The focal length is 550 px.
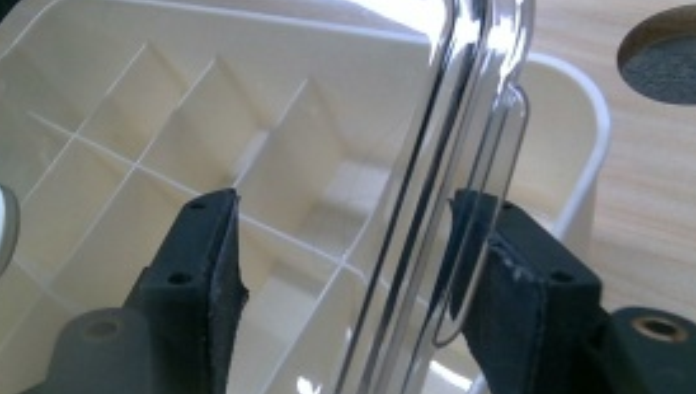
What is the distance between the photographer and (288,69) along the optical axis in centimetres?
22.3

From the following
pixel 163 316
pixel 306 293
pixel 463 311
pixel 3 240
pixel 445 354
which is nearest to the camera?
pixel 163 316

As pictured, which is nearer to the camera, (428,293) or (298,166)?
(428,293)

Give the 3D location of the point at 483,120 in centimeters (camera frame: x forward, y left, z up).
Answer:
(9.2, -2.2, 1.2)

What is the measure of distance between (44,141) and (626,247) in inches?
10.83

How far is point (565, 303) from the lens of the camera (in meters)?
0.074

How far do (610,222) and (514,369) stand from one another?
0.134 metres

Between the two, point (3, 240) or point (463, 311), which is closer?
point (463, 311)

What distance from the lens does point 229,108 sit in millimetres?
257

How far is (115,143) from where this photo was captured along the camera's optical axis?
0.889 feet

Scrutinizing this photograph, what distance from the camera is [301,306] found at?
0.221 m

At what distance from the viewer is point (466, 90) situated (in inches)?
3.65

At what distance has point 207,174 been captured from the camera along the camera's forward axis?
25.5 centimetres

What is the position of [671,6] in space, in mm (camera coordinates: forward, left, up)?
(231, -128, 76)

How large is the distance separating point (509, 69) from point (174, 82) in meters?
0.232

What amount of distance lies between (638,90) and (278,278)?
15.8 centimetres

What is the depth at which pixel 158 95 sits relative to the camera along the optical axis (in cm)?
28.4

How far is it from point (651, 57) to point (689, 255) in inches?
3.64

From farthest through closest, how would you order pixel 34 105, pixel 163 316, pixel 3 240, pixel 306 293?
pixel 34 105 > pixel 3 240 > pixel 306 293 > pixel 163 316

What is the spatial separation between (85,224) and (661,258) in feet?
0.811

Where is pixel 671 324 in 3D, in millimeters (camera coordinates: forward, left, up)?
(72, -40, -16)

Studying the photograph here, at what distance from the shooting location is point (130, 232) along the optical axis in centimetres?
22.9

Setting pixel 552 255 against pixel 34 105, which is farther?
pixel 34 105
